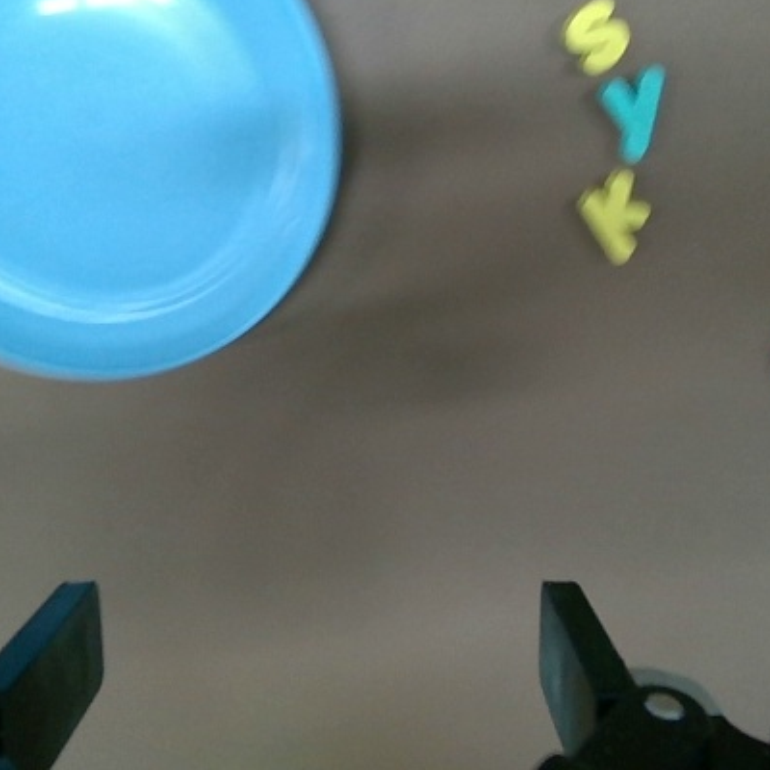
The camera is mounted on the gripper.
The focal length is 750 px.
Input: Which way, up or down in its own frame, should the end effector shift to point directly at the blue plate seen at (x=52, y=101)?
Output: Shift up.
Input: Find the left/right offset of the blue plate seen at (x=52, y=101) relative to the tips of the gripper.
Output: Best guess: 0.111 m left.
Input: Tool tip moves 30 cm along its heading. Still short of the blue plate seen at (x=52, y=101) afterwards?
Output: no
